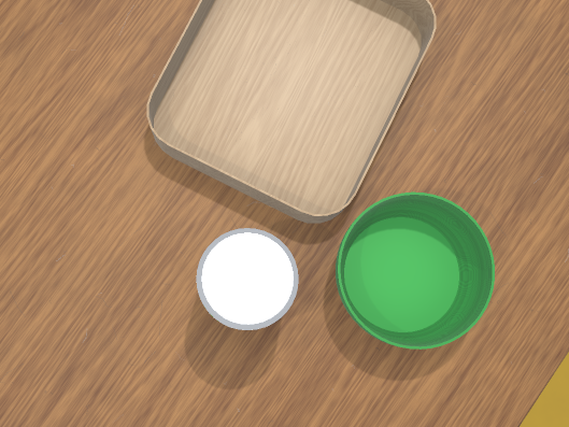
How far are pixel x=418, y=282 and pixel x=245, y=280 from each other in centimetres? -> approx. 18 cm
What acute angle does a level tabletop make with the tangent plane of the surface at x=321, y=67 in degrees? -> approx. 0°
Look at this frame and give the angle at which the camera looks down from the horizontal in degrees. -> approx. 81°
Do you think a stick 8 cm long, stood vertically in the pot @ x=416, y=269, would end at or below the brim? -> no
